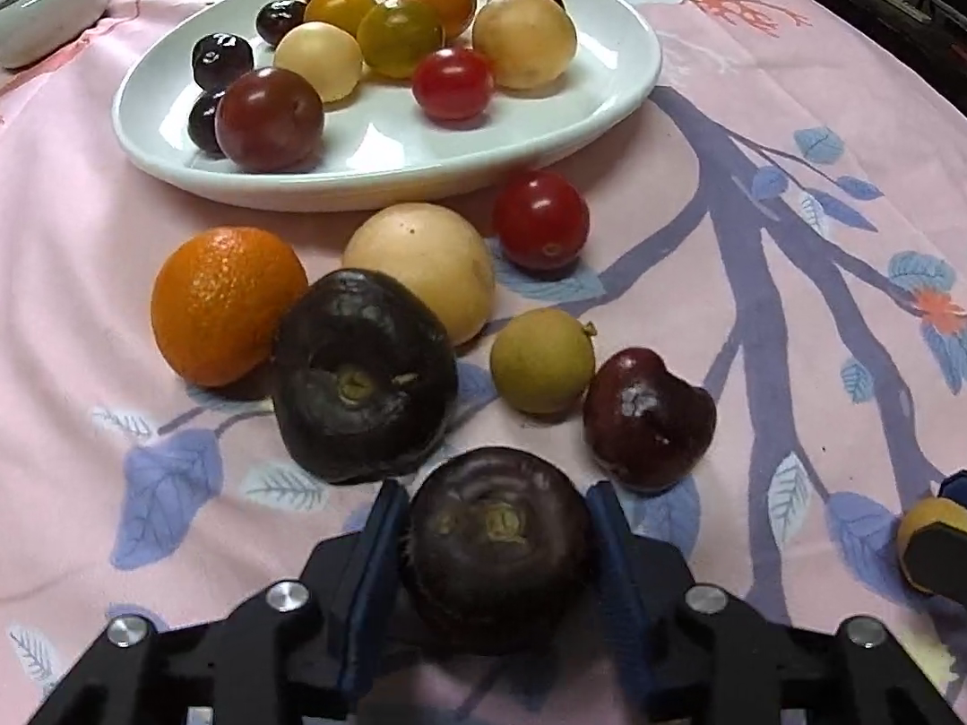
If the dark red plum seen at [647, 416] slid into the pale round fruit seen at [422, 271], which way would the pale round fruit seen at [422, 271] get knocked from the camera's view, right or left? Left.
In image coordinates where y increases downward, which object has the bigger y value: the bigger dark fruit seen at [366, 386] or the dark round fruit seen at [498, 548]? The dark round fruit.
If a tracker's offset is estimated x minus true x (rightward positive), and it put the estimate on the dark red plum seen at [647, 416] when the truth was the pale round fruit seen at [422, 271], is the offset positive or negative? Positive.
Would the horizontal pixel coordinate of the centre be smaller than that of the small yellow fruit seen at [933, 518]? Yes.
